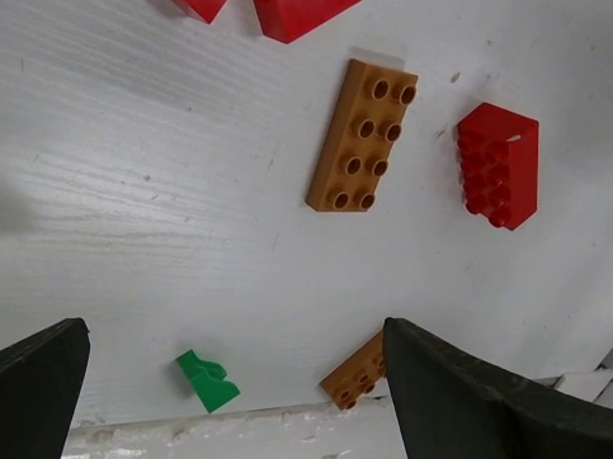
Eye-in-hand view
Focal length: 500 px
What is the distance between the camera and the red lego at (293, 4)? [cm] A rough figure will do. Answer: Somewhere near 16 cm.
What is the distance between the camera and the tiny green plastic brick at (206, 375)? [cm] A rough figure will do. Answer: Somewhere near 24 cm.
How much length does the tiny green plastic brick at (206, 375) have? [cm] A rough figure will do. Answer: Approximately 3 cm.
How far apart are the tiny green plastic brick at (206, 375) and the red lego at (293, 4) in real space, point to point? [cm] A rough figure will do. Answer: That's roughly 16 cm.
